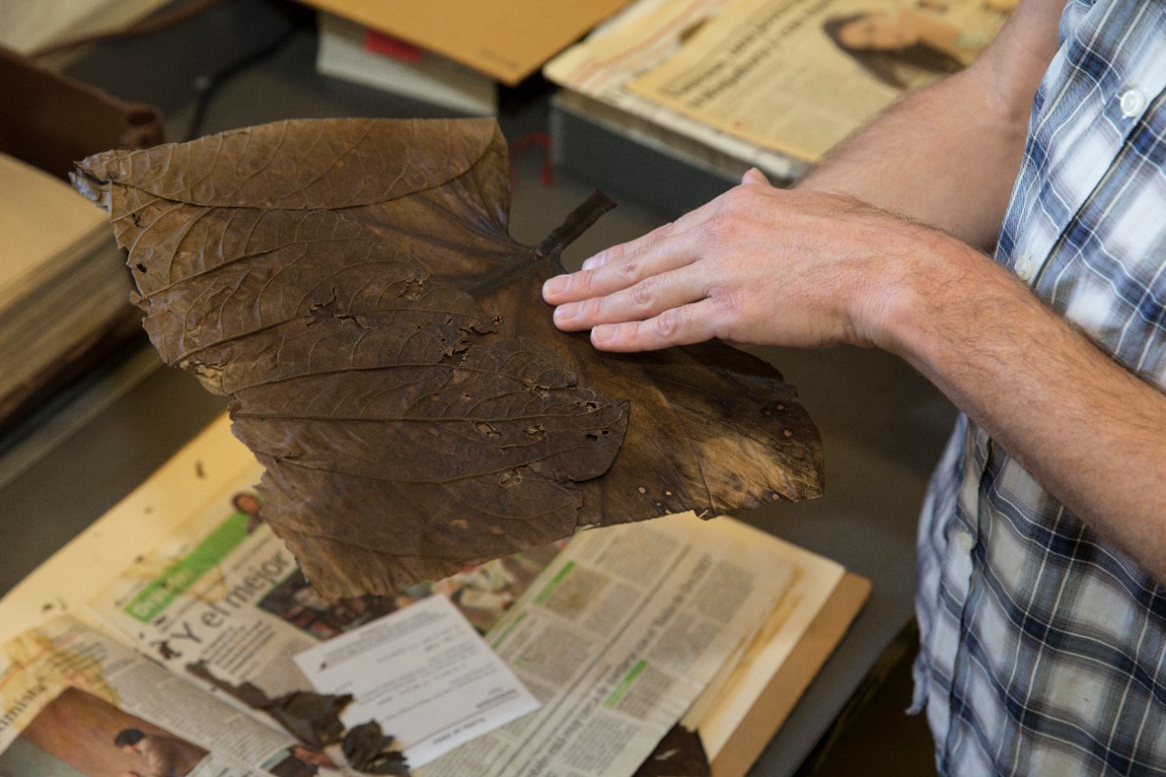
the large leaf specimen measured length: 336 mm.
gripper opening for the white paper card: 87 mm.
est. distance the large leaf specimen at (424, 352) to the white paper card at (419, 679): 224 mm.
